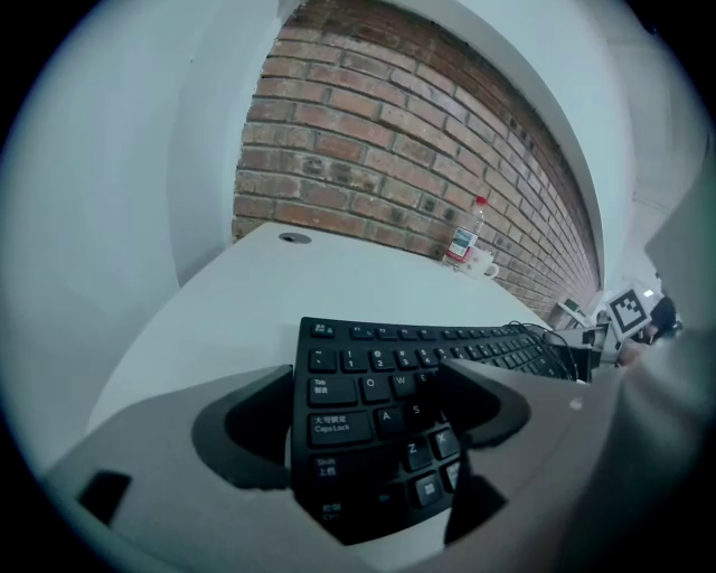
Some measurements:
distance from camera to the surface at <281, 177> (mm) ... 330
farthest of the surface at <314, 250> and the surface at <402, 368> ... surface at <314, 250>
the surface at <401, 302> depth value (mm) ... 225
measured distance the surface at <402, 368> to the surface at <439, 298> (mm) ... 203
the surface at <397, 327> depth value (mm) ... 123
